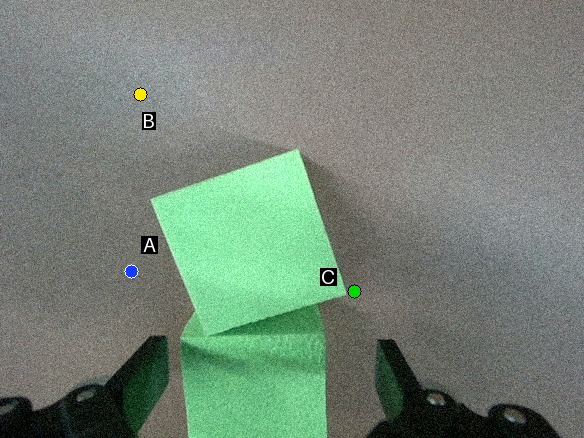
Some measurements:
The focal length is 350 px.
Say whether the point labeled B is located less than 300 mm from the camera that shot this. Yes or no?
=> Yes
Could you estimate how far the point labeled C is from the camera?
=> About 201 mm.
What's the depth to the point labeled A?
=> I'd estimate 201 mm.
